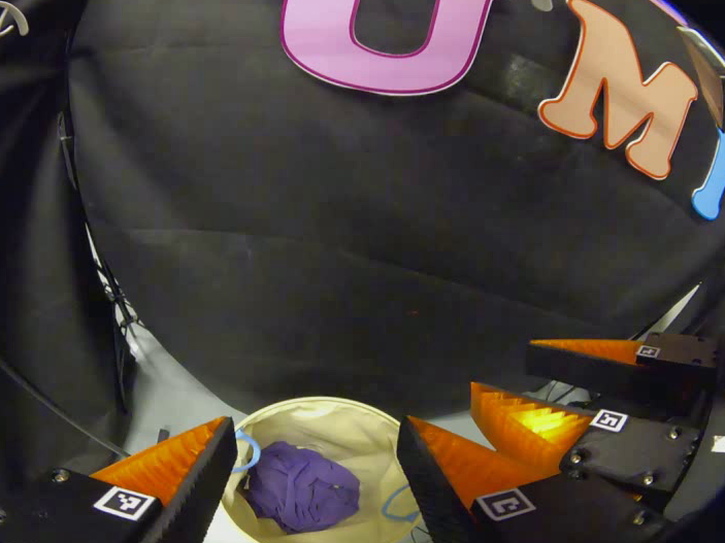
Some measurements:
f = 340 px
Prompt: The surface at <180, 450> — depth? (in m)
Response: 0.091

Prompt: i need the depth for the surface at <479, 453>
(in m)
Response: 0.100

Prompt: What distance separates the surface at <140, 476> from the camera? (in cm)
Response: 6.6

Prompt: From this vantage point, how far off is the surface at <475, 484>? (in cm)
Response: 7.7

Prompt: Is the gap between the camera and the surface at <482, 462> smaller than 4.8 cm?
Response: No

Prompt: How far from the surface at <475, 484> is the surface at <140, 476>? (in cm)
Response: 10.5

